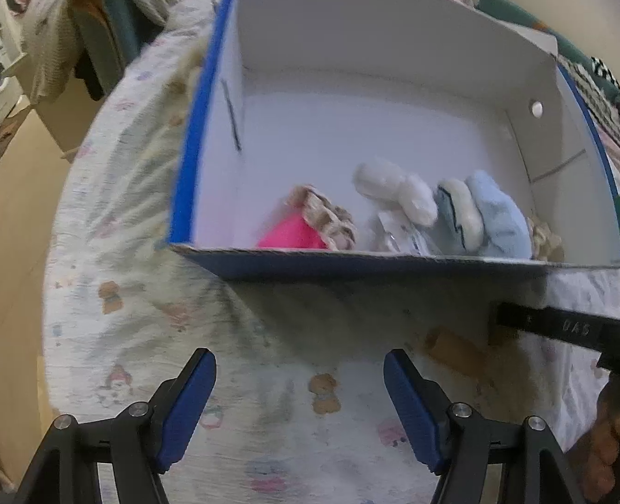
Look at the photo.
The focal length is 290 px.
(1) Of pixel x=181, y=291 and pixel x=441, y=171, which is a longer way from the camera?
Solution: pixel x=441, y=171
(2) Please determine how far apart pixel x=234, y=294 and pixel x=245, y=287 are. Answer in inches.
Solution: 0.4 in
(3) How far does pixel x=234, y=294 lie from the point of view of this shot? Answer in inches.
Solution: 7.6 in
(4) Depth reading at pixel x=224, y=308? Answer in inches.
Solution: 7.3 in
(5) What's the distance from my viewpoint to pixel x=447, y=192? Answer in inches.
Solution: 8.1 in
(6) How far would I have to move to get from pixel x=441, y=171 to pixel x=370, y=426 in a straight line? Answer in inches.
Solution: 8.9 in
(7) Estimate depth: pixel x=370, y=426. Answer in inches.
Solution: 6.3 in
